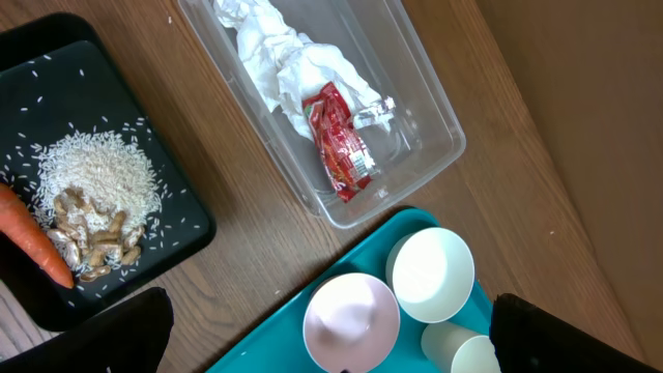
If y coordinates were measured upward from the bottom edge of the photo, which of the carrot or the red wrapper would have the smaller y?
Answer: the carrot
If you reflected this image in a mirror held along its side edge, would the reflection show the carrot to the left or right of the red wrapper?
Answer: right
If objects are stored in an array ordered by image column, with index 0 at the left, which gets index 0: the carrot or the red wrapper?
Answer: the carrot
Taking the top-left corner as the origin, which would have the maximum y pixel coordinate, the carrot or the red wrapper?
Answer: the carrot
To slip past the black tray at (88, 98) without contact, should the gripper travel along the left or right part of the frame?
Answer: right
